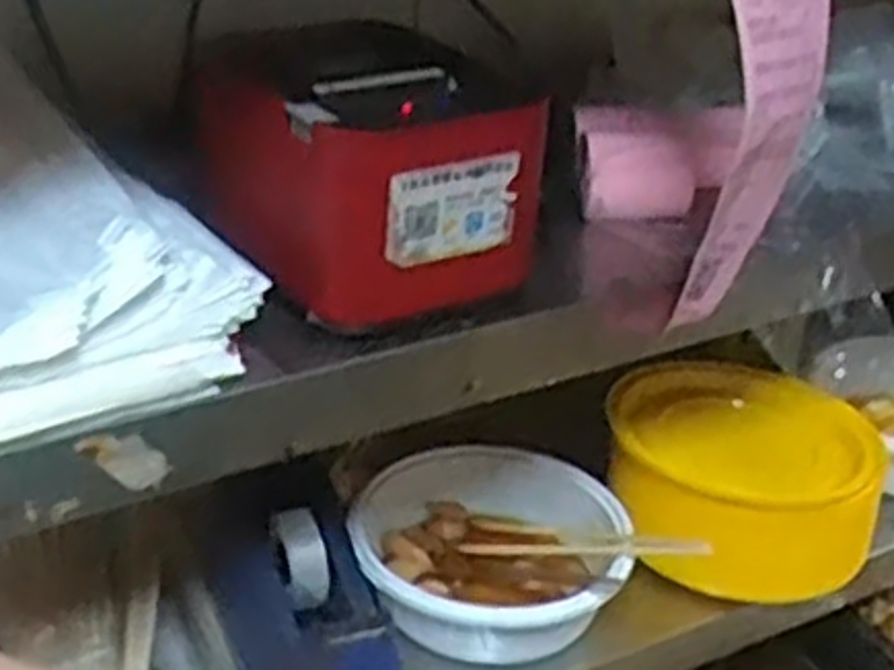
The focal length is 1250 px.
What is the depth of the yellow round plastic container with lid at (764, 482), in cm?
81.8
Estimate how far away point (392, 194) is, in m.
0.531
